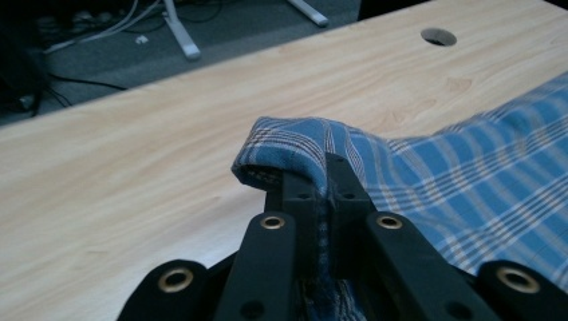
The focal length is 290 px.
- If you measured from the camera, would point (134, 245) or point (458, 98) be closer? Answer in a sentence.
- Between point (458, 98) and point (134, 245), the nearer to the camera turns out to be point (134, 245).
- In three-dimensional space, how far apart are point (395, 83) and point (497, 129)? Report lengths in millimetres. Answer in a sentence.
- The actual distance between point (395, 83) and point (497, 129) is close to 117 mm.
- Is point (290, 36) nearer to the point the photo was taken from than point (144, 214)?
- no
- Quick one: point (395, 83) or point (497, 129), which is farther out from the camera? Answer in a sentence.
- Of point (497, 129) and point (395, 83), the more remote from the camera is point (395, 83).
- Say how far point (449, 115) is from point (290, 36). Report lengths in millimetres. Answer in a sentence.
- The actual distance between point (449, 115) and point (290, 36) is close to 1382 mm.
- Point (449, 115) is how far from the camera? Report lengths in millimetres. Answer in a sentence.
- Point (449, 115) has a depth from the camera of 315 mm.
